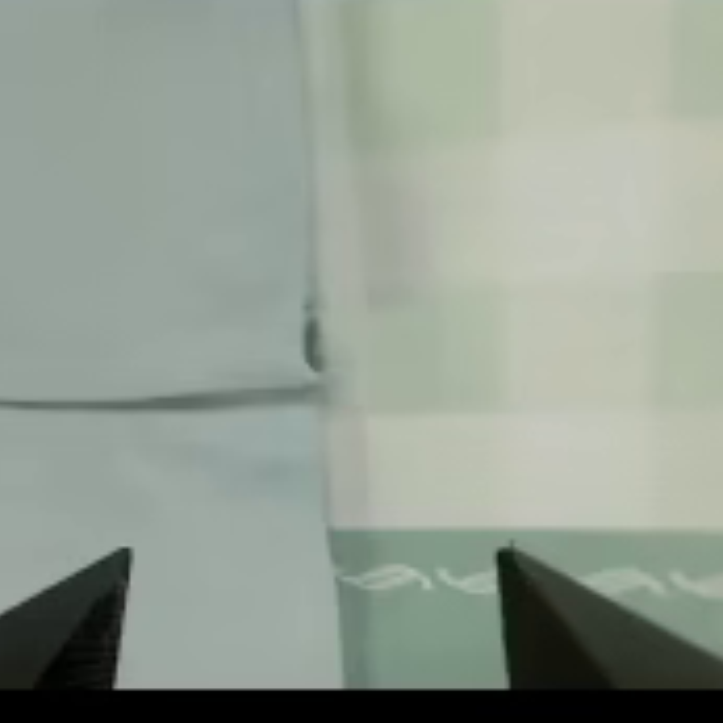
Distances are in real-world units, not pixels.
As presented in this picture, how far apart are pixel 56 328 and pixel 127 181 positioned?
59 mm

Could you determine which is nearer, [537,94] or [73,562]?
[537,94]

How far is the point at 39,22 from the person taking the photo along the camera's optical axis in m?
0.275

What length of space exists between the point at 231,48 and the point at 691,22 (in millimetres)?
118

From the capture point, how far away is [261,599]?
0.339m

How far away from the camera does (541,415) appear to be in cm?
29.0

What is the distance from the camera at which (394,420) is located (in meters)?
0.301

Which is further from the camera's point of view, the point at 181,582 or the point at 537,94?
the point at 181,582

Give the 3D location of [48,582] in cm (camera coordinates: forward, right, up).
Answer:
(36.0, -12.0, -8.5)

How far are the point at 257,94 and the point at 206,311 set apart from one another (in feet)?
0.228

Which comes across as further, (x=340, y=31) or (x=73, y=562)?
(x=73, y=562)

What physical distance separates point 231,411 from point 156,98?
101 millimetres

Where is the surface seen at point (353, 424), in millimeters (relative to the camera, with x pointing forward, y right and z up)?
(304, -3, -20)

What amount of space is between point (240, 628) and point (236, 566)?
0.028m

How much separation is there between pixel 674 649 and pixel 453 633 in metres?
0.188

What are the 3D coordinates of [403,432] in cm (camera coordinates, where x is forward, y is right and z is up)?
(30.2, 1.3, -2.2)

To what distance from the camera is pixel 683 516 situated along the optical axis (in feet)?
0.960

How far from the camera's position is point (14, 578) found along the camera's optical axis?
0.364 meters

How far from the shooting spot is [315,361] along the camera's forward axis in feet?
0.981

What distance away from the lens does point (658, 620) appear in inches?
12.05

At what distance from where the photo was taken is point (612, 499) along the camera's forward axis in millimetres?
295
